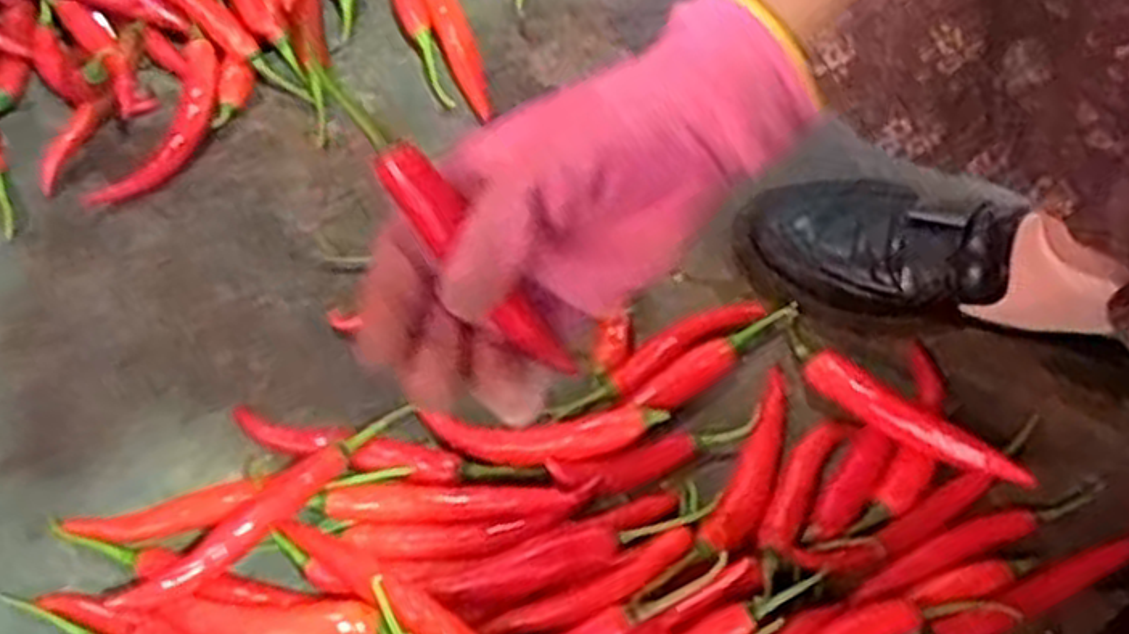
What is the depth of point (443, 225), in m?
0.379
